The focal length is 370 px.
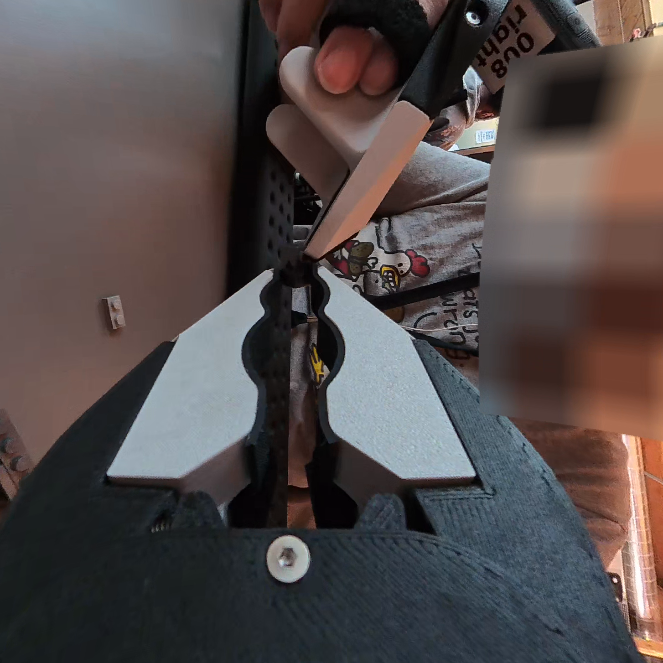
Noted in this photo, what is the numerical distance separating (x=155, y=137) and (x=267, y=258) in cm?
12.1

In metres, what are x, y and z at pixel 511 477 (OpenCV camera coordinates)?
(0.031, 0.025, 0.069)

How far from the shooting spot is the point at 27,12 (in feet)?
0.427

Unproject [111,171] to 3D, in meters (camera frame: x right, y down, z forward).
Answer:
(-0.114, -0.083, 0.173)

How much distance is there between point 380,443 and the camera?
0.073 m

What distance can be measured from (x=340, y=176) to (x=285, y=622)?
16.1cm

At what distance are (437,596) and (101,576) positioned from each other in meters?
0.044

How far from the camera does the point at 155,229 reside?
20.4 cm

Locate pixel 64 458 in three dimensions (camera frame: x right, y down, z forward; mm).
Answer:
(-50, 23, 65)

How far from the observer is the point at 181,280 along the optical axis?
22.8cm

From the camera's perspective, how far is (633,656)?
2.03 inches

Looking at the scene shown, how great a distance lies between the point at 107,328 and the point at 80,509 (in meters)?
0.140

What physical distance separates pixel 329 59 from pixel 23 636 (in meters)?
0.160

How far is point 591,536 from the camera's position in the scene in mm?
380

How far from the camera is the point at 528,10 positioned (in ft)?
0.554

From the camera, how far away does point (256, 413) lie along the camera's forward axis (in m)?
0.076

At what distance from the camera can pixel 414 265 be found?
1.454ft
